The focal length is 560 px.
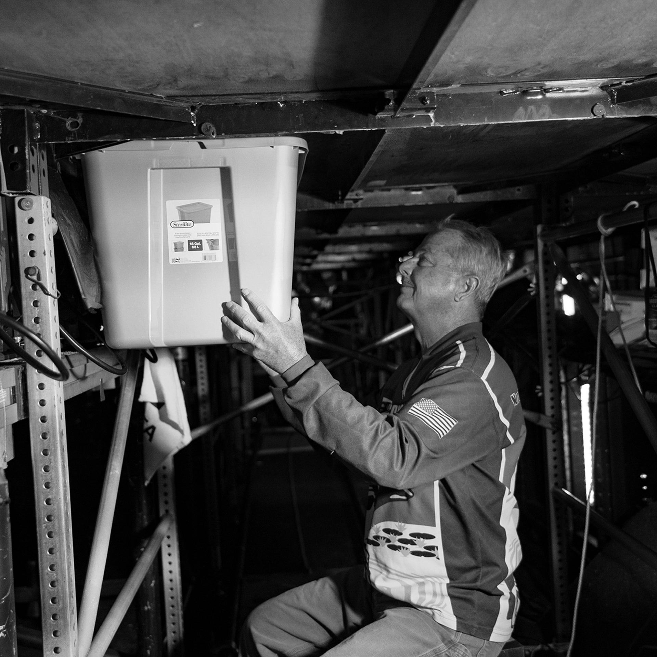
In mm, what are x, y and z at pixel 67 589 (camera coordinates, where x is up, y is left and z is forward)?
(-567, 566, 1211)

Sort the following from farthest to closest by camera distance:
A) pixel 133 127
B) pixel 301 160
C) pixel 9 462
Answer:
1. pixel 9 462
2. pixel 301 160
3. pixel 133 127

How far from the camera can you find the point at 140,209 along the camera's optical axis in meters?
1.28

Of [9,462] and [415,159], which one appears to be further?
[9,462]

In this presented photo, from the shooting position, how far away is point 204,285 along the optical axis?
4.29 feet

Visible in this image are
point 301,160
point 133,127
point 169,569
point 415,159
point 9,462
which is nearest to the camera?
point 133,127

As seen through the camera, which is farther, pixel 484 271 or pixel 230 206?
pixel 484 271

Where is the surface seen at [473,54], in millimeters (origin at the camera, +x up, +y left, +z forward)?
(529, -280, 1080)

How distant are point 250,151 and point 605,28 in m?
0.75

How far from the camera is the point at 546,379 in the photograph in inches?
88.0

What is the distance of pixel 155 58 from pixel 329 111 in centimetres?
39

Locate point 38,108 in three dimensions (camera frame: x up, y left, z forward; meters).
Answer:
(0.47, 0.62, 1.18)

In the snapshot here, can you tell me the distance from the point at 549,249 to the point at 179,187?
4.82 ft

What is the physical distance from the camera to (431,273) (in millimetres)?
1758

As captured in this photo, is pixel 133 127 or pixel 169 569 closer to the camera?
pixel 133 127

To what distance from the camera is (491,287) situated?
185 cm

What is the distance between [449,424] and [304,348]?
399 mm

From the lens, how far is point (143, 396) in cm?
188

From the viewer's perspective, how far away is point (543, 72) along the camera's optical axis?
3.90ft

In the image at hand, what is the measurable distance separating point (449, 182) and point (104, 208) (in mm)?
1283

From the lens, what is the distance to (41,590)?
120 centimetres

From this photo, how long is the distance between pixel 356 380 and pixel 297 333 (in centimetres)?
607

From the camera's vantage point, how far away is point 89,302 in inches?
52.9
